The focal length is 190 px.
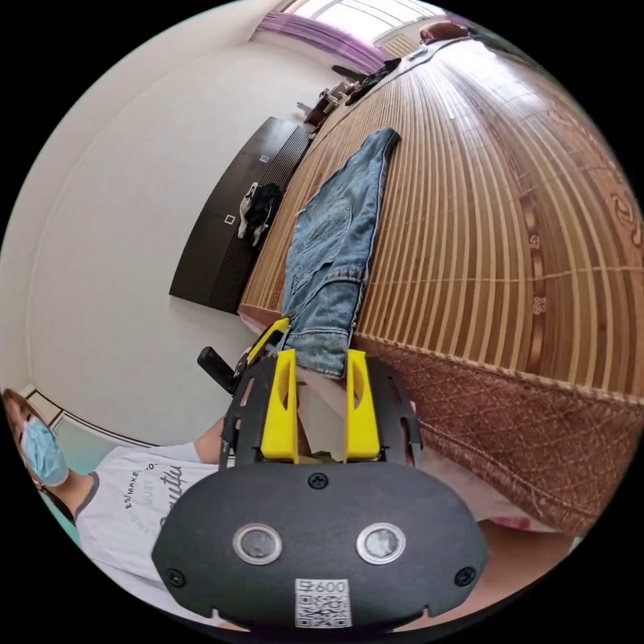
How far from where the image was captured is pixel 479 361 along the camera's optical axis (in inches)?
5.80

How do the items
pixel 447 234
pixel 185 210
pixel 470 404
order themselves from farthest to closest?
1. pixel 185 210
2. pixel 447 234
3. pixel 470 404

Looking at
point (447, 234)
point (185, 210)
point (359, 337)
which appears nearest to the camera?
point (447, 234)

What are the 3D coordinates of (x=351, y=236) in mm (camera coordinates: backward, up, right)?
(-327, 182, 56)

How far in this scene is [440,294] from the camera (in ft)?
0.662

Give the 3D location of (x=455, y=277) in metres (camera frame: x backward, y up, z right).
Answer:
(-0.188, 0.067, 0.160)

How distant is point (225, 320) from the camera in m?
2.050

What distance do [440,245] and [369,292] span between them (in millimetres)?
136

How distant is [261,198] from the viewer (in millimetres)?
1269

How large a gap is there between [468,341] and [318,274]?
1.057 ft

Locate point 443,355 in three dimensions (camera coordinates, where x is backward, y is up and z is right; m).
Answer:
(-0.182, -0.025, 0.134)

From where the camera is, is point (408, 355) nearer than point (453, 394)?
No

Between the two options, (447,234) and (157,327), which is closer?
(447,234)

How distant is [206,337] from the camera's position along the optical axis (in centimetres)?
200.7

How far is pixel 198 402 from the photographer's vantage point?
2.093 m

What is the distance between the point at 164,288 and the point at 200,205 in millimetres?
1056

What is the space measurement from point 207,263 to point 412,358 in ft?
7.167

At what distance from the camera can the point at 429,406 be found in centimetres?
18.1

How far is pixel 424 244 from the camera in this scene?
233mm

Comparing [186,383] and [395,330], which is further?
[186,383]

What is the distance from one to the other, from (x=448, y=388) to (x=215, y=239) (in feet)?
7.490

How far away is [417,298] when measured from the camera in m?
0.229

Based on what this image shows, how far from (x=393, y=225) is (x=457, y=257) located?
0.150m
